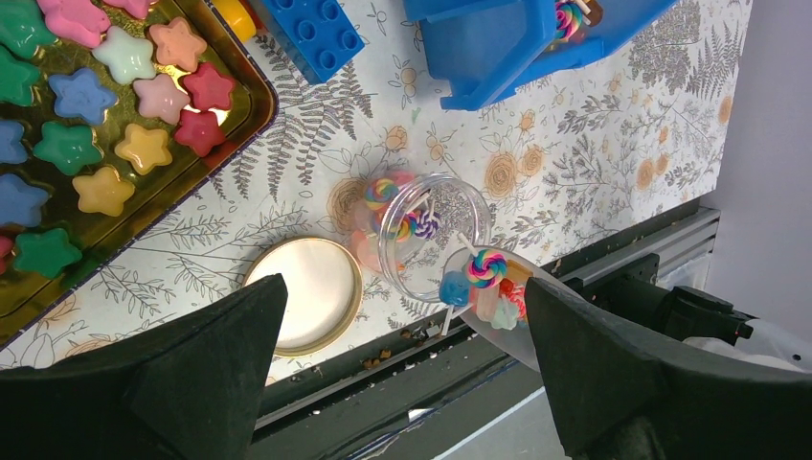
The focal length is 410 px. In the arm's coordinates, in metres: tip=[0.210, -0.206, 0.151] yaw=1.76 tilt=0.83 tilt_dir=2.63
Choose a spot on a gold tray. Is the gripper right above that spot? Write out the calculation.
Gold tray: pixel (102, 234)
Spot straight below the gripper: (276, 214)
Error right in the picture ≈ -0.090 m
Error up in the picture ≈ 0.003 m
Picture right, in the arm's axes = (cos(yaw), sin(yaw)) = (cos(1.76), sin(1.76)) = (-0.188, 0.982)
Picture up, in the arm's axes = (-sin(yaw), cos(yaw)) = (-0.982, -0.188)
Move = error right × picture right + error up × picture up = -0.090 × (-0.188, 0.982) + 0.003 × (-0.982, -0.188) = (0.014, -0.089) m
Target = tip + move = (0.210, -0.206) + (0.014, -0.089) = (0.224, -0.295) m
Distance to move = √(0.014² + (-0.089)²) = 0.090 m
Lined up (within 0.02 m)? 0.090 ≥ 0.02, so no
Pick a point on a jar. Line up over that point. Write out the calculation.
Jar: pixel (404, 198)
Spot straight below the gripper: (276, 214)
Error right in the picture ≈ 0.069 m
Error up in the picture ≈ 0.009 m
Picture right, in the arm's axes = (cos(yaw), sin(yaw)) = (cos(1.76), sin(1.76)) = (-0.188, 0.982)
Picture up, in the arm's axes = (-sin(yaw), cos(yaw)) = (-0.982, -0.188)
Move = error right × picture right + error up × picture up = 0.069 × (-0.188, 0.982) + 0.009 × (-0.982, -0.188) = (-0.022, 0.066) m
Target = tip + move = (0.210, -0.206) + (-0.022, 0.066) = (0.188, -0.140) m
Distance to move = √((-0.022)² + 0.066²) = 0.070 m
Lined up already (within 0.02 m)? 0.070 ≥ 0.02, so no
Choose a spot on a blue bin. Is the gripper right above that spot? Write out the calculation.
Blue bin: pixel (485, 35)
Spot straight below the gripper: (276, 214)
Error right in the picture ≈ 0.103 m
Error up in the picture ≈ 0.104 m
Picture right, in the arm's axes = (cos(yaw), sin(yaw)) = (cos(1.76), sin(1.76)) = (-0.188, 0.982)
Picture up, in the arm's axes = (-sin(yaw), cos(yaw)) = (-0.982, -0.188)
Move = error right × picture right + error up × picture up = 0.103 × (-0.188, 0.982) + 0.104 × (-0.982, -0.188) = (-0.121, 0.082) m
Target = tip + move = (0.210, -0.206) + (-0.121, 0.082) = (0.089, -0.124) m
Distance to move = √((-0.121)² + 0.082²) = 0.146 m
Lined up (within 0.02 m)? 0.146 ≥ 0.02, so no
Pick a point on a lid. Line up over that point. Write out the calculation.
Lid: pixel (314, 263)
Spot straight below the gripper: (276, 214)
Error right in the picture ≈ 0.023 m
Error up in the picture ≈ -0.036 m
Picture right, in the arm's axes = (cos(yaw), sin(yaw)) = (cos(1.76), sin(1.76)) = (-0.188, 0.982)
Picture up, in the arm's axes = (-sin(yaw), cos(yaw)) = (-0.982, -0.188)
Move = error right × picture right + error up × picture up = 0.023 × (-0.188, 0.982) + (-0.036) × (-0.982, -0.188) = (0.031, 0.029) m
Target = tip + move = (0.210, -0.206) + (0.031, 0.029) = (0.241, -0.177) m
Distance to move = √(0.031² + 0.029²) = 0.042 m
Lined up already (within 0.02 m)? 0.042 ≥ 0.02, so no
